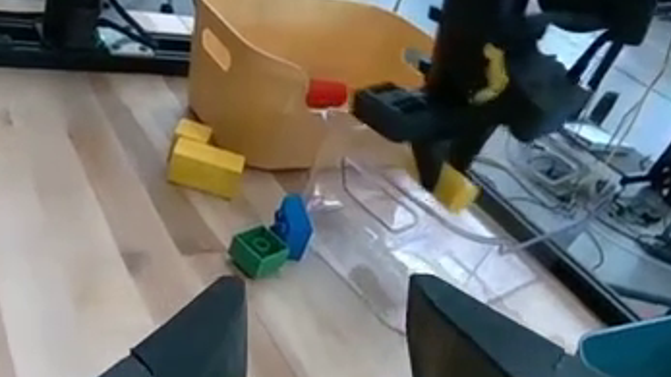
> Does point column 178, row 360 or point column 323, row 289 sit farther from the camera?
Point column 323, row 289
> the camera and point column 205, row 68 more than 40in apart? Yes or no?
No
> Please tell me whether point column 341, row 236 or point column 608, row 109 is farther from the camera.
Point column 608, row 109
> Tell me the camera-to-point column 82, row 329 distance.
Approximately 15in
